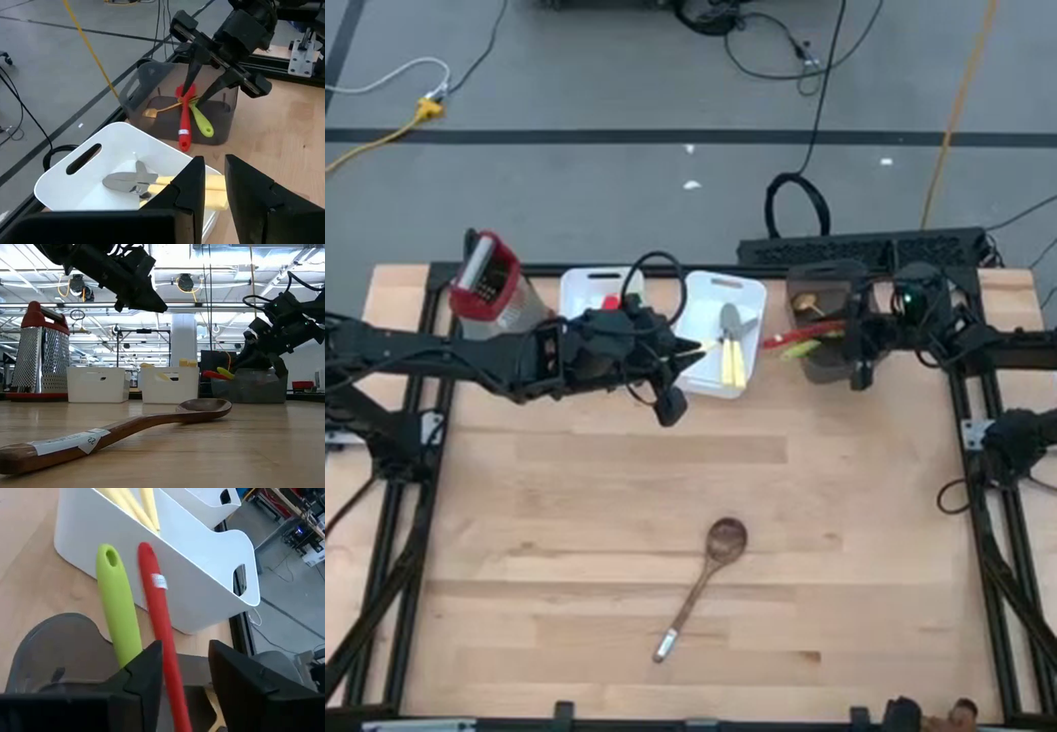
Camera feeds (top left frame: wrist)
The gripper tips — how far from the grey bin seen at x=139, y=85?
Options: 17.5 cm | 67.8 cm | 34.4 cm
34.4 cm

